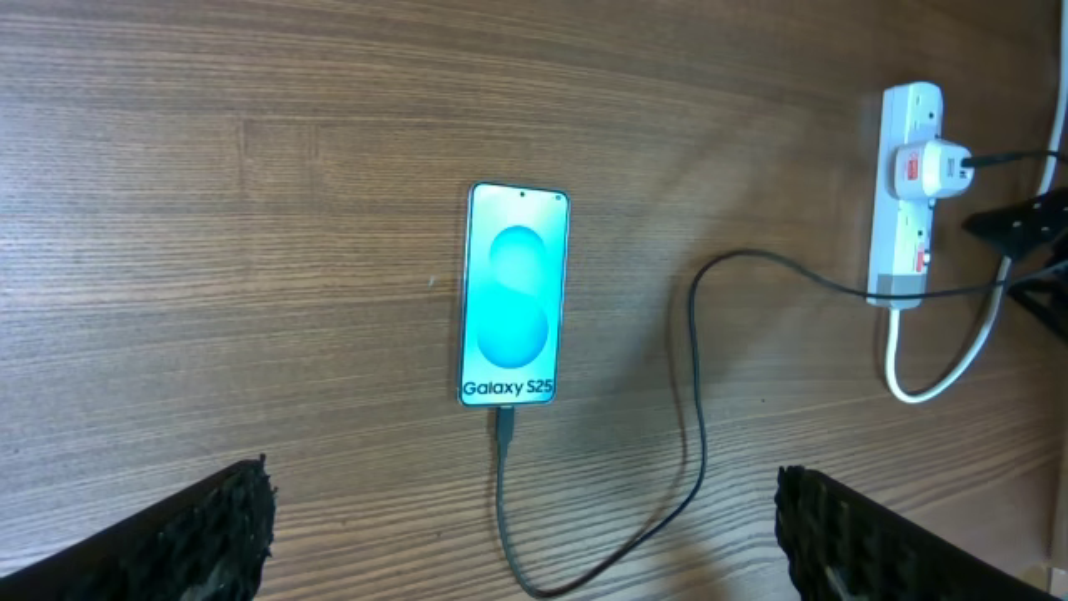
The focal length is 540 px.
Q1. Would a hand coming straight in from the left edge of the frame pass the phone's horizontal position before reaching the socket's?
A1. yes

Q2. To push the socket away from the phone, which side of the socket does my hand go on, left or right, from the camera's view?
A2. left

